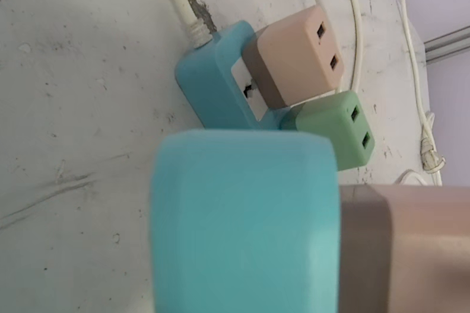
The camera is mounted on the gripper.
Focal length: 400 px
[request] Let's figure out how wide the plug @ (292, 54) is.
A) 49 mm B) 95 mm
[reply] A) 49 mm
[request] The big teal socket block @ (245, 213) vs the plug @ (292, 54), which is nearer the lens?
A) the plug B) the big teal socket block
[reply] B) the big teal socket block
